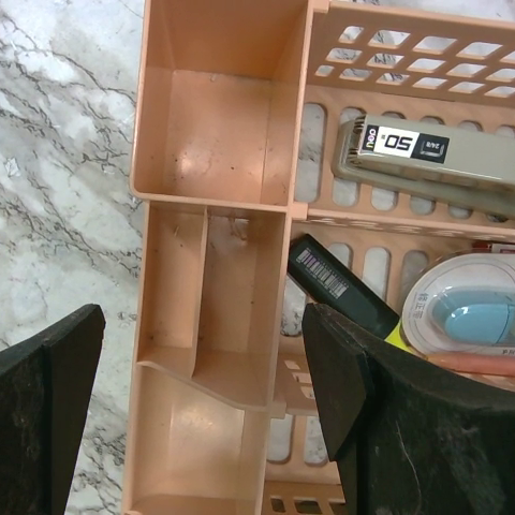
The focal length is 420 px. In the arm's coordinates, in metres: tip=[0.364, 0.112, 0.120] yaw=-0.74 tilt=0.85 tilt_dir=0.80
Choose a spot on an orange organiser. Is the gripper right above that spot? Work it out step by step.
Orange organiser: pixel (233, 69)
Where the gripper would land: (201, 296)
Error right in the picture ≈ 0.018 m
Error up in the picture ≈ 0.122 m
Picture right, in the arm's axes = (cos(yaw), sin(yaw)) = (cos(-0.74), sin(-0.74)) = (0.738, -0.674)
Picture up, in the arm's axes = (-sin(yaw), cos(yaw)) = (0.674, 0.738)
Move = error right * picture right + error up * picture up = 0.018 * (0.738, -0.674) + 0.122 * (0.674, 0.738) = (0.096, 0.078) m
Goal = tip + move = (0.364, 0.112) + (0.096, 0.078) = (0.460, 0.190) m
Distance to move = sqrt(0.096^2 + 0.078^2) = 0.124 m
Lined up (within 0.02 m)? 0.124 >= 0.02, so no
